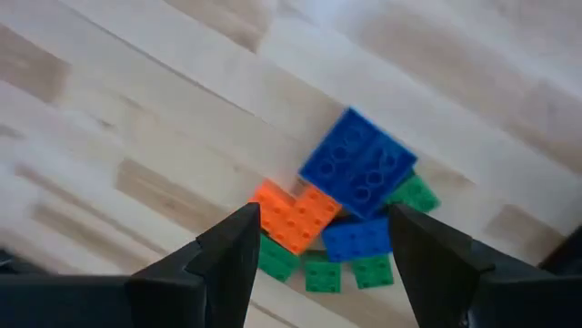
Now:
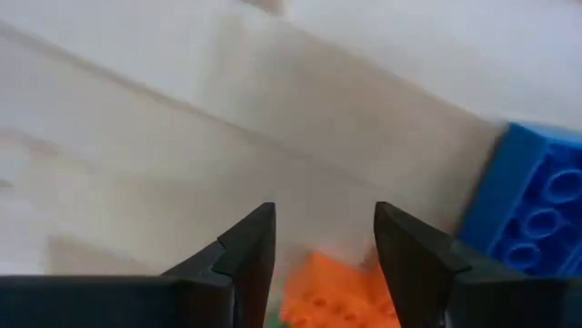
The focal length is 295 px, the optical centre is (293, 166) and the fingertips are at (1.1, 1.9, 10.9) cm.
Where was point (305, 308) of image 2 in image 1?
[267, 213]
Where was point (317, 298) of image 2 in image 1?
[274, 208]
